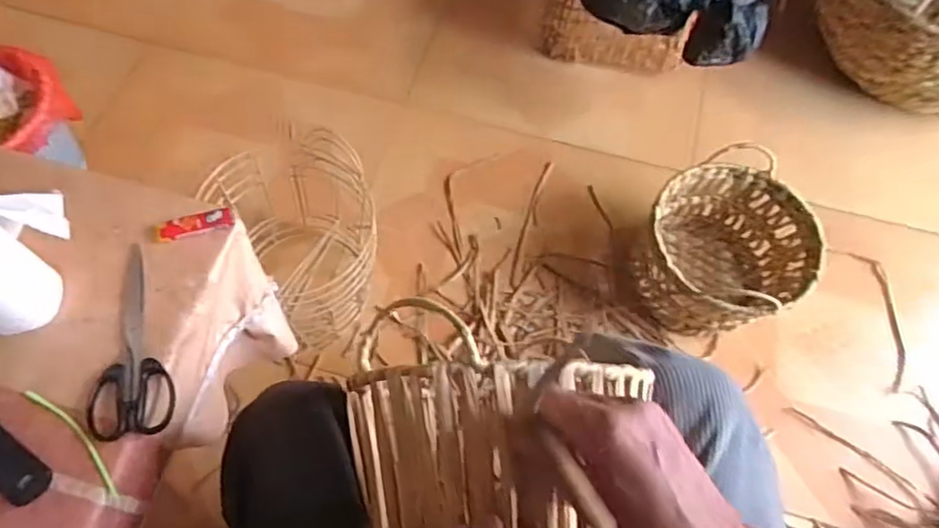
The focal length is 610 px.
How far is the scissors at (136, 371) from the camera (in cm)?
59.4
